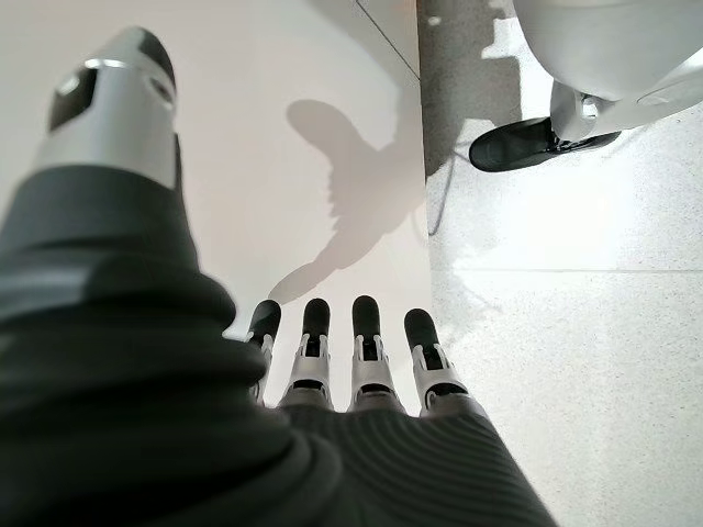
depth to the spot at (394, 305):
36.7 centimeters
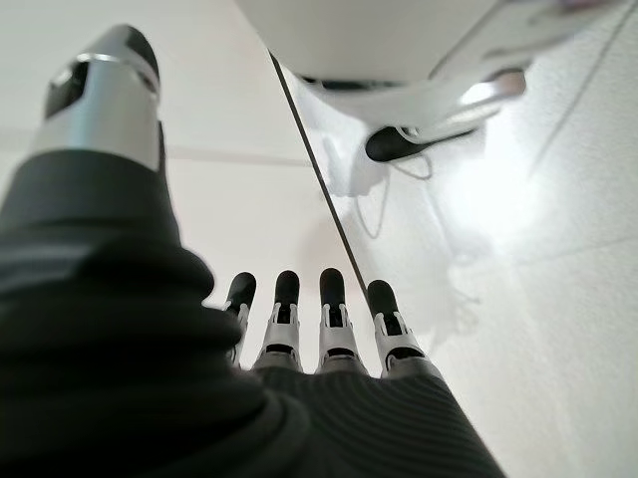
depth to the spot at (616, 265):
47.2 centimeters
